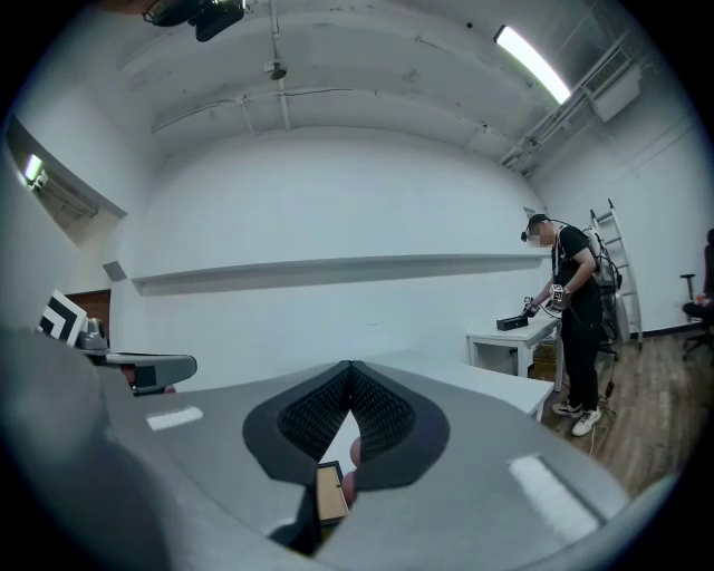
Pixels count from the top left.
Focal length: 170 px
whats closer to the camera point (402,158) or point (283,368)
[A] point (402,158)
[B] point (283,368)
B
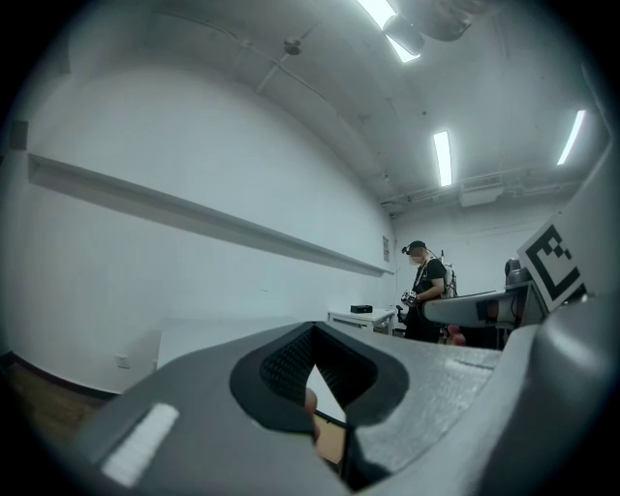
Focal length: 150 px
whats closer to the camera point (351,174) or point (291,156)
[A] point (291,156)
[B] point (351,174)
A
